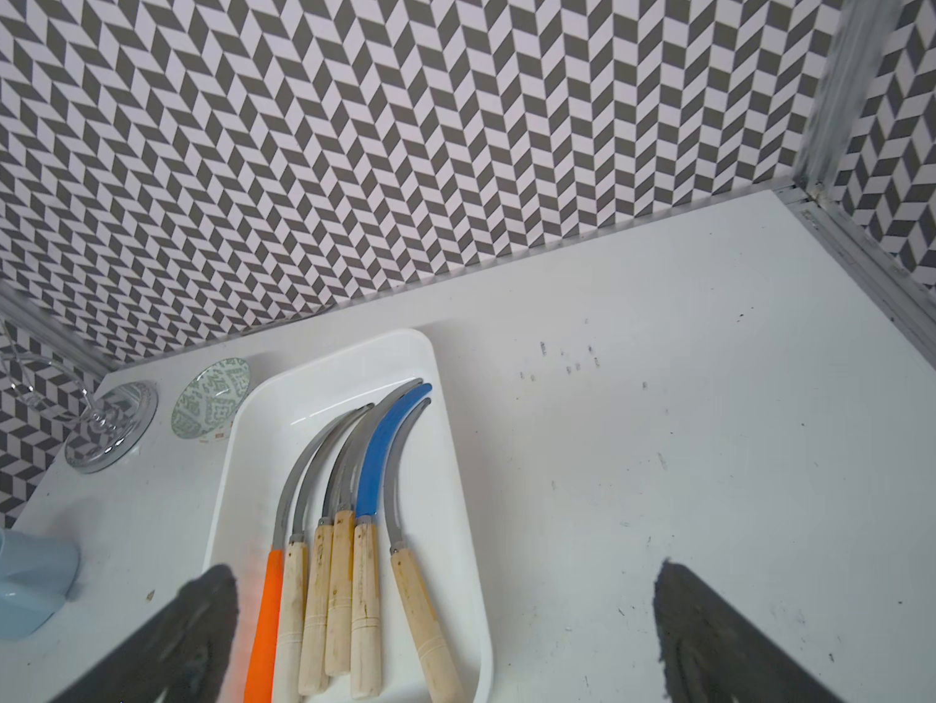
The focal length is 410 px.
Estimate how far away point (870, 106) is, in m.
0.42
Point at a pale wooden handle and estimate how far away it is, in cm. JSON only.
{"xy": [436, 660], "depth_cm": 31.4}
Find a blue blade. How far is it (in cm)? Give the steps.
Position in the image: (382, 435)
Endpoints: (355, 513), (412, 389)
Size in the image = sqrt((412 - 355)^2 + (513 - 389)^2) = 136 px
Real size: about 14.3 cm
Depth = focal length * real size / size in the image = 410 * 14.3 / 136 = 43.1 cm
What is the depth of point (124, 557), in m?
0.50
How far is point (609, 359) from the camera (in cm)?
44.3
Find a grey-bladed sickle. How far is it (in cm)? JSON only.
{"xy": [415, 413], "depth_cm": 48.4}
